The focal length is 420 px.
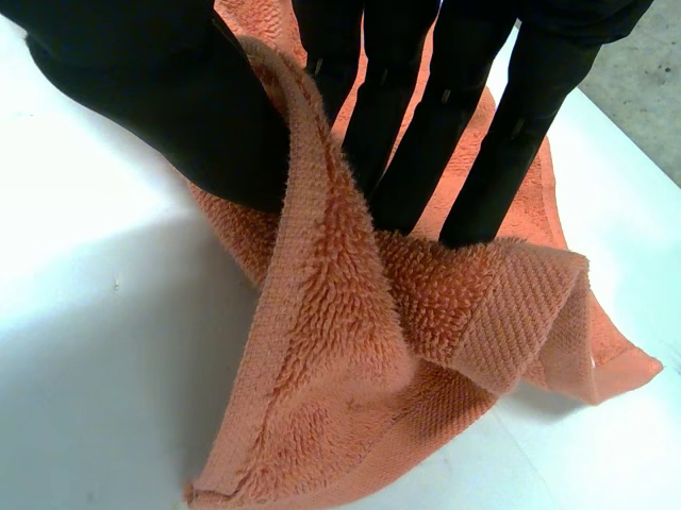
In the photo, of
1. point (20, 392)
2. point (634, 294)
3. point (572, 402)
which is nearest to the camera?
point (20, 392)

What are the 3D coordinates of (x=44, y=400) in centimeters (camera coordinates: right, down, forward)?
(-7.2, 3.6, 10.2)

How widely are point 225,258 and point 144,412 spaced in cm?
5.5

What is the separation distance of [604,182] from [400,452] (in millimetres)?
368

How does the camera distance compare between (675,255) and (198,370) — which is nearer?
(198,370)

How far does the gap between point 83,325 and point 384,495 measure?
3.97 inches

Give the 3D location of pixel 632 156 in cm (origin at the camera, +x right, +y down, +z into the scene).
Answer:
(35.6, -11.4, 49.9)

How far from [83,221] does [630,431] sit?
248 mm

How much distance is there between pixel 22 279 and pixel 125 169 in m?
0.050

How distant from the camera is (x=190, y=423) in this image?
11.3 cm

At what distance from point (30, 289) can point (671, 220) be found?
0.529 meters

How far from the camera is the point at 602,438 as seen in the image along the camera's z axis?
0.610 feet

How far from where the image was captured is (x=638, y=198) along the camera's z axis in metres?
0.410

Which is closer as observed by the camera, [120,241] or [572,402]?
[120,241]

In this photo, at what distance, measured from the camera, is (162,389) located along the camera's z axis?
11.5cm

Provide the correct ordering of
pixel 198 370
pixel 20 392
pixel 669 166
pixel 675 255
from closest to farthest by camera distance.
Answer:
pixel 20 392
pixel 198 370
pixel 675 255
pixel 669 166

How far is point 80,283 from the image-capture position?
0.121m

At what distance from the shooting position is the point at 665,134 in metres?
0.528

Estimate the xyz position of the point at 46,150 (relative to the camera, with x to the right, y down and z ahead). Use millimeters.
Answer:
(-96, -34, 138)

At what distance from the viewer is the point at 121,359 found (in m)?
0.114

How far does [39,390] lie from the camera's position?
103 mm

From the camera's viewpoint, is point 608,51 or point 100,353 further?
point 608,51

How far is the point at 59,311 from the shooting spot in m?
0.115
